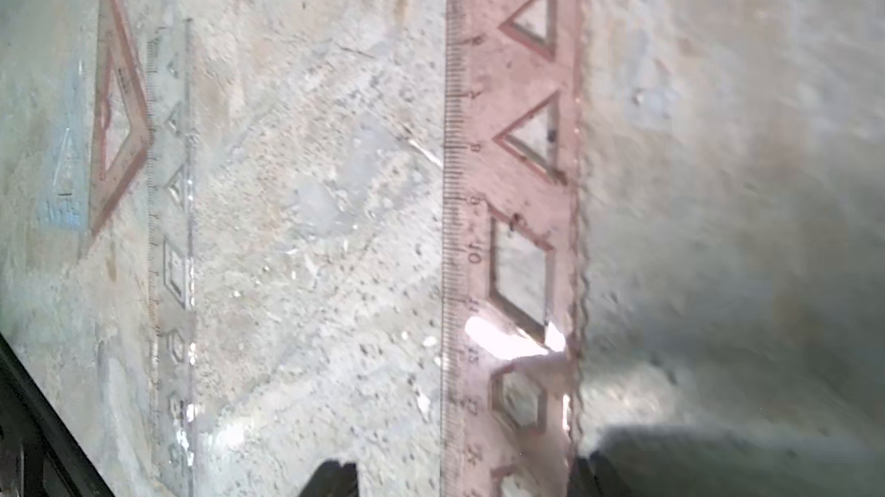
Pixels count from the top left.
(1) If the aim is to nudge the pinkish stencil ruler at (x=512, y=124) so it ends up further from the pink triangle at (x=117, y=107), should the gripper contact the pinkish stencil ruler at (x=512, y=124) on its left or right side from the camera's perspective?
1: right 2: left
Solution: 2: left
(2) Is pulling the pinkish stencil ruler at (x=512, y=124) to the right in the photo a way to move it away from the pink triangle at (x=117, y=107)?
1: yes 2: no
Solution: 1: yes
